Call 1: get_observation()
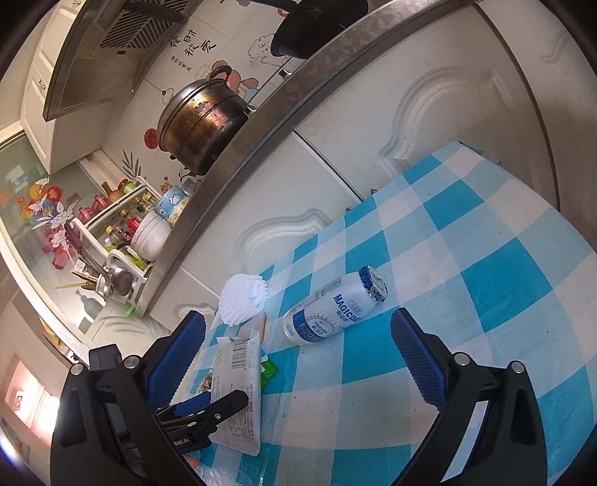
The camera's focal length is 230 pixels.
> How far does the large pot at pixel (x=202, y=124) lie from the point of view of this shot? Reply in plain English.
The camera's distance to the large pot at pixel (x=202, y=124) comes out to 46.3 cm.
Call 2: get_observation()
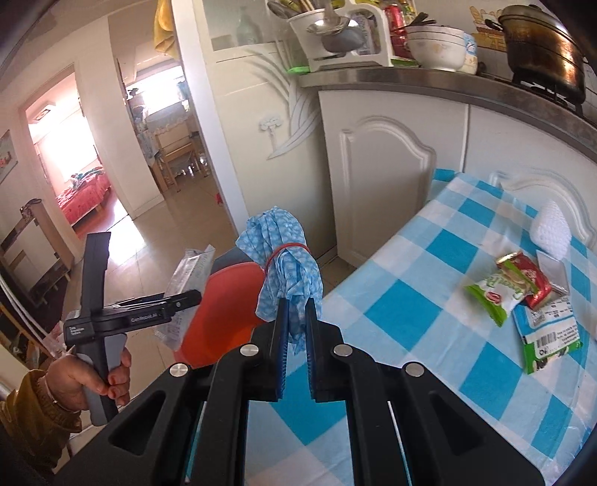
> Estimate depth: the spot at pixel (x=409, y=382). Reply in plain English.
The distance between the lens and the spot at pixel (x=409, y=382) is 5.5 cm.
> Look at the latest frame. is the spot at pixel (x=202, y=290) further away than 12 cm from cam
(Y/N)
Y
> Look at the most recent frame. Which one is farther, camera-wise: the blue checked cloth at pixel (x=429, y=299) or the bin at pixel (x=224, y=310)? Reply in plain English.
Depth comparison of the blue checked cloth at pixel (x=429, y=299) and the bin at pixel (x=224, y=310): the farther is the bin.
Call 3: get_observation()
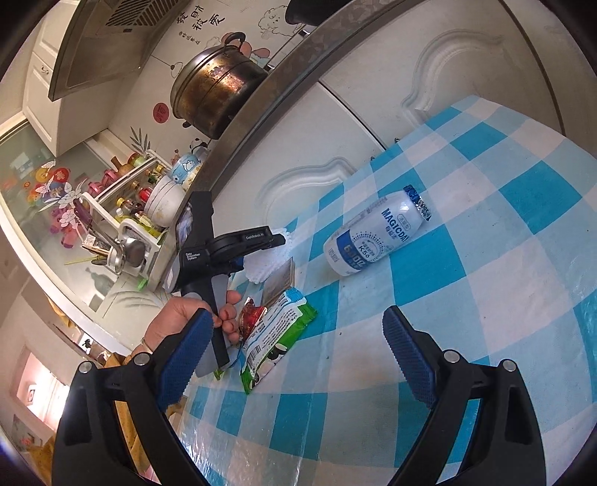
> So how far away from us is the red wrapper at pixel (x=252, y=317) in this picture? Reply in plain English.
The scene depth at the red wrapper at pixel (x=252, y=317) is 28.0 cm.
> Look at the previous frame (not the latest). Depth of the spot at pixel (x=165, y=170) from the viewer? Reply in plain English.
The photo places the spot at pixel (x=165, y=170) at a depth of 211.6 cm.
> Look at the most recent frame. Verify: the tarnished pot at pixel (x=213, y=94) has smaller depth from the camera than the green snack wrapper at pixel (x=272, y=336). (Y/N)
N
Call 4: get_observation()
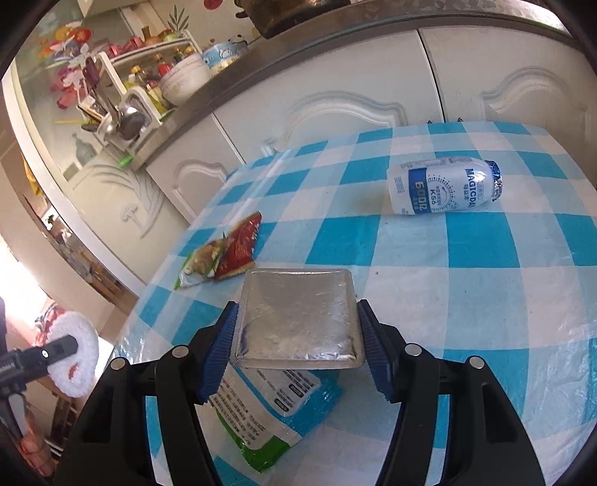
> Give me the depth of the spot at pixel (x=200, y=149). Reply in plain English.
The spot at pixel (x=200, y=149) sits 48.6 cm from the camera.
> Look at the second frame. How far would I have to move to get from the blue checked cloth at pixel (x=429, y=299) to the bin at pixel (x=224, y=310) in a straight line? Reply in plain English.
The vector from the blue checked cloth at pixel (x=429, y=299) to the bin at pixel (x=224, y=310) has a length of 36.1 cm.
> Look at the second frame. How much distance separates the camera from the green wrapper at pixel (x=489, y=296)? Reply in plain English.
The green wrapper at pixel (x=489, y=296) appears at a camera distance of 15.9 cm.
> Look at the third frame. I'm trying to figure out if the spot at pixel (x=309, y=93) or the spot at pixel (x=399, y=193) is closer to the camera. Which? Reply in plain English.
In the comparison between the spot at pixel (x=309, y=93) and the spot at pixel (x=399, y=193), the closer to the camera is the spot at pixel (x=399, y=193).
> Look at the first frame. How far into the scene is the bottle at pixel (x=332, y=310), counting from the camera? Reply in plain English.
The distance from the camera to the bottle at pixel (x=332, y=310) is 17.9 cm.
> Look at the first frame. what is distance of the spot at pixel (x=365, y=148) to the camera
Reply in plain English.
Along the camera's viewing axis, the spot at pixel (x=365, y=148) is 31.1 cm out.
